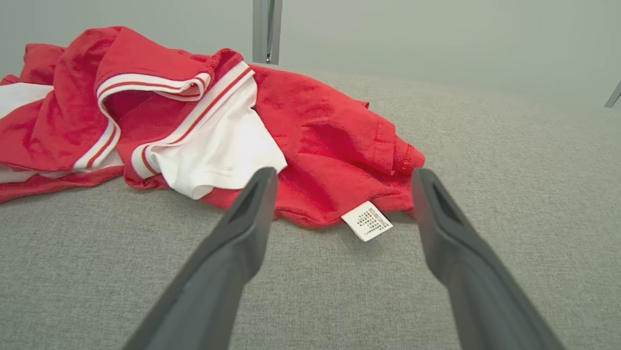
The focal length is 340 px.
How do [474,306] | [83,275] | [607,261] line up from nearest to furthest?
1. [474,306]
2. [83,275]
3. [607,261]

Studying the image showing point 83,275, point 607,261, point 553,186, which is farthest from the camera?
point 553,186

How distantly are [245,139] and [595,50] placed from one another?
96.0cm

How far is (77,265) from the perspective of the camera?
0.228 metres

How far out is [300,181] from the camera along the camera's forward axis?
273 millimetres

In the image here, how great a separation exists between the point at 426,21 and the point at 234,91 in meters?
0.621

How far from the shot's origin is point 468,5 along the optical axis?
72.4cm

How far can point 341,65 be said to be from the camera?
818mm

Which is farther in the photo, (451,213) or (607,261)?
(607,261)

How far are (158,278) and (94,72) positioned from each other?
178mm

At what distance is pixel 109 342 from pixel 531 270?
0.964 ft

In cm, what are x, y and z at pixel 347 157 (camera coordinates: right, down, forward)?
(3.2, -1.5, 28.3)

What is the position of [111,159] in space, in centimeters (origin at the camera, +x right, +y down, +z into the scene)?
(-15.9, -1.2, 27.8)

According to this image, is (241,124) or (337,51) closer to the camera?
(241,124)

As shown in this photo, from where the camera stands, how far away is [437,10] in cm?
73.4

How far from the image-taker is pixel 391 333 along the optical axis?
220 millimetres

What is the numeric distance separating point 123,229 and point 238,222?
0.663ft

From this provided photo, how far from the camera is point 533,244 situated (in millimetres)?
267

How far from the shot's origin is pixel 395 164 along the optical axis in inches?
11.04

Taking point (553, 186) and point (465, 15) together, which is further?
point (465, 15)

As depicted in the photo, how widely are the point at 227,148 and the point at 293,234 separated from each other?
0.086 metres

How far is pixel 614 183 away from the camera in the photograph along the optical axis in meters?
0.338

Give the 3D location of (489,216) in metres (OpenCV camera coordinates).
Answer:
(0.155, 0.036, 0.282)
